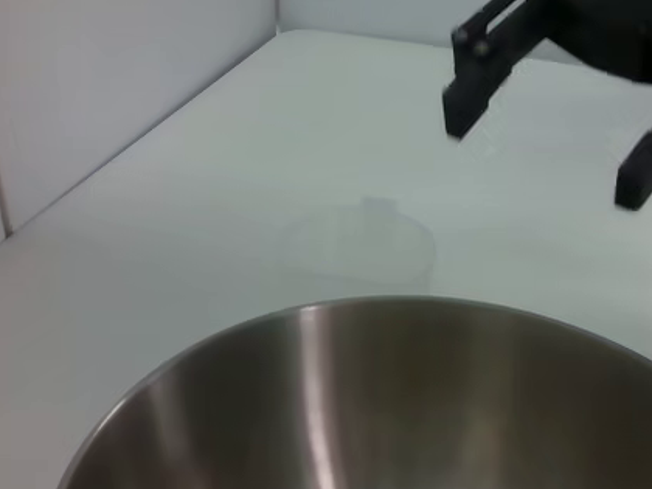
> What depth does the camera see the bowl at (433, 427) at? Reply in plain English.
The depth is 37.6 cm.
> Looking at this photo, what's the depth of the spot at pixel (145, 78)? Reply in plain English.
67.3 cm, roughly.
> Tell me if the spot at pixel (568, 73) is beyond 30 cm from the camera. (yes/no)
Yes
